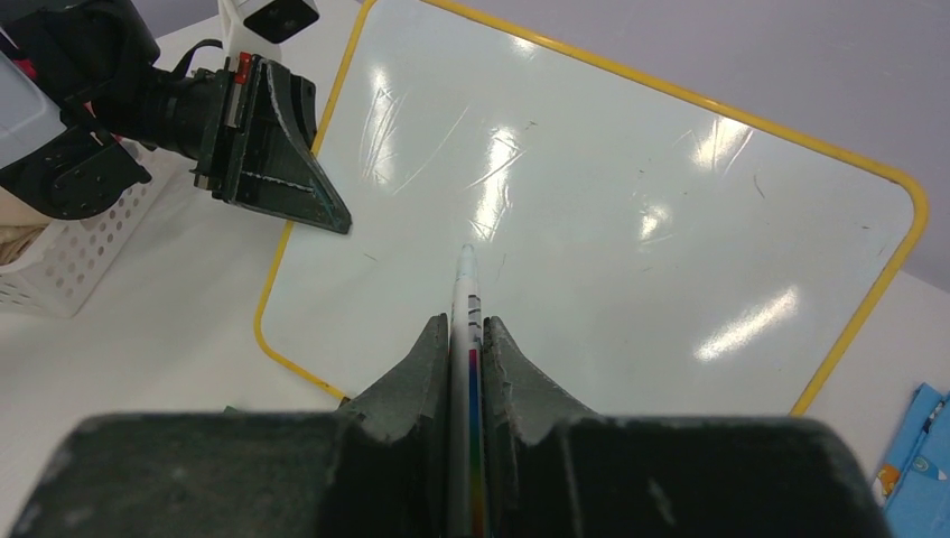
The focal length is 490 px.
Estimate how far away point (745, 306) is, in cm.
25.7
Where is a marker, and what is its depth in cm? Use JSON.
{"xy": [459, 453], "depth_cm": 10.2}
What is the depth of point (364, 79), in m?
0.308
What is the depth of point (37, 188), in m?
0.304
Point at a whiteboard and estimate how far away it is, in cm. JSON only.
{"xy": [690, 238], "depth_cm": 26.1}
